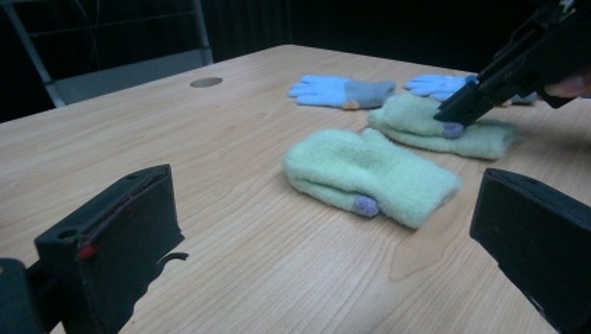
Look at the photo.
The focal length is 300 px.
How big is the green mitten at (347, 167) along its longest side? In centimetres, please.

10.3 cm

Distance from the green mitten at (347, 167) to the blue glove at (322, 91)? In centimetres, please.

18.9 cm

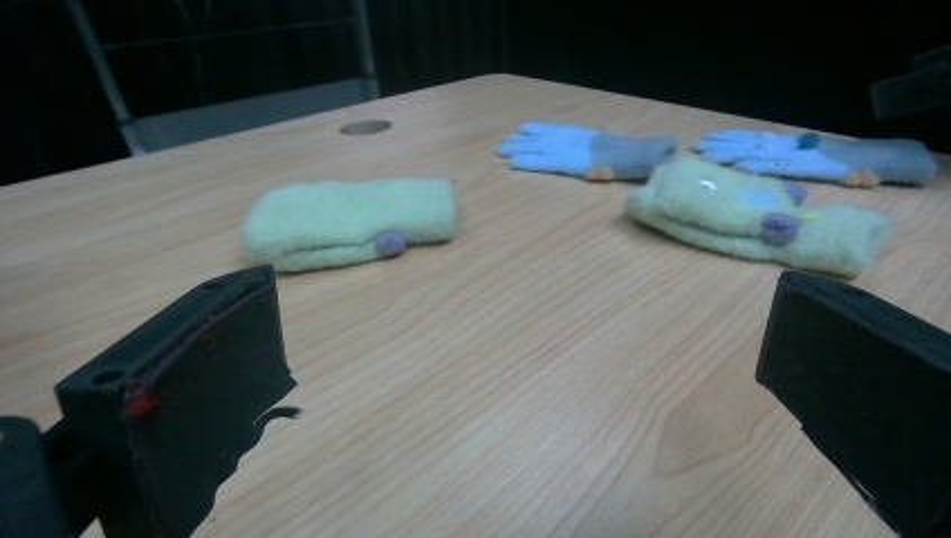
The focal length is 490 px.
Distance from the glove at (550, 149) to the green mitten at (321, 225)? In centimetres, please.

18.9 cm

